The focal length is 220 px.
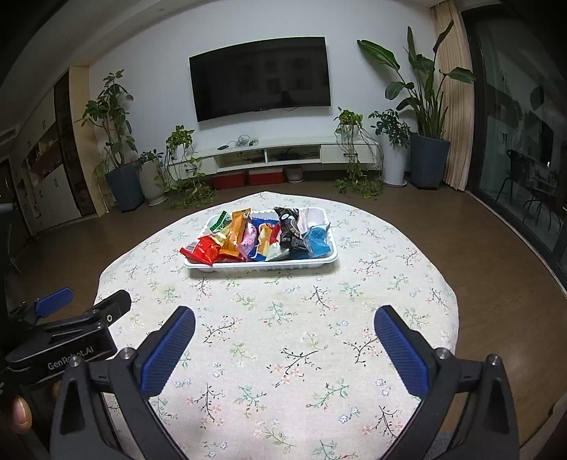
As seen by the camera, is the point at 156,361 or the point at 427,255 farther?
the point at 427,255

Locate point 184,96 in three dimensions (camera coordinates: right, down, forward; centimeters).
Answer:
(-101.8, -152.0, 164.6)

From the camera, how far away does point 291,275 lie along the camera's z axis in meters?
0.374

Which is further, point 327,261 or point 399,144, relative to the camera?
point 399,144

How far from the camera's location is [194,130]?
1872 mm

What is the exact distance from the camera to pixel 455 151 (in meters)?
1.534

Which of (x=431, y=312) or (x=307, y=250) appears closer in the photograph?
(x=431, y=312)

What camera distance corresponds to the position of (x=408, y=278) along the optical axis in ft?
1.102

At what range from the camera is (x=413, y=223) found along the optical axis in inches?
52.12

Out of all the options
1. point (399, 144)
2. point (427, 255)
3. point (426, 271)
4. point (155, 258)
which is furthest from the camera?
point (399, 144)

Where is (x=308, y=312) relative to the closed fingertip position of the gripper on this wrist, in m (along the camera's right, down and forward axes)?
(0.034, 0.063, 0.177)

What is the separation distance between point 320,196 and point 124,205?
2.157m

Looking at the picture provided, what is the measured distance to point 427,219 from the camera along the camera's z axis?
134.2 cm

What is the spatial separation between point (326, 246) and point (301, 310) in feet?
0.391

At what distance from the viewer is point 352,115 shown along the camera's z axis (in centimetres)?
156.5

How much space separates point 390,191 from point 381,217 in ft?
1.739

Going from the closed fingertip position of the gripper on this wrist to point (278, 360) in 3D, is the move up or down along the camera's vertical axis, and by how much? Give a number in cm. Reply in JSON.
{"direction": "down", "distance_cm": 10.9}

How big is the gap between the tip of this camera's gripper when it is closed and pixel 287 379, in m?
0.157

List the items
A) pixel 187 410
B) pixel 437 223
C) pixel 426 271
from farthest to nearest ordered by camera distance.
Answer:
pixel 437 223, pixel 426 271, pixel 187 410

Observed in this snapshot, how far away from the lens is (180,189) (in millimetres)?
1968

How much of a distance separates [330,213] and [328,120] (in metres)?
1.725

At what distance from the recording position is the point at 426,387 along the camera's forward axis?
5.2cm

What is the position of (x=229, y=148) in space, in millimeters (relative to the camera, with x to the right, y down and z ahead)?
(-522, -924, 1878)

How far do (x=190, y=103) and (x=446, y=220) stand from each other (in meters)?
2.551

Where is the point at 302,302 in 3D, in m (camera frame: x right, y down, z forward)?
(0.028, 0.088, 0.325)

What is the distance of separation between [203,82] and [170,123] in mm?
559

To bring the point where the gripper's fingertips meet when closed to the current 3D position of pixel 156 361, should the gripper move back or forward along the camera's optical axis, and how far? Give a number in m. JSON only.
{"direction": "back", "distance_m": 0.063}
